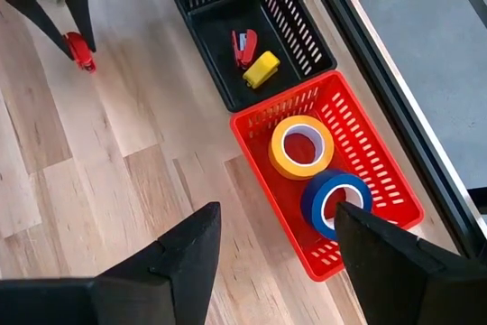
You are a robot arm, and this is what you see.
(1) Panning which way, left or right, would bring the red basket at (322, 98) through the centre of the view before it exits?
Solution: right
(2) If the camera image were accidentally flipped horizontally once, which side of the gripper would the blue tape roll at (332, 180) be on, left or right?
Solution: left
(3) Would tapping the red basket at (322, 98) from the left move it closer to the middle of the image?
Solution: no
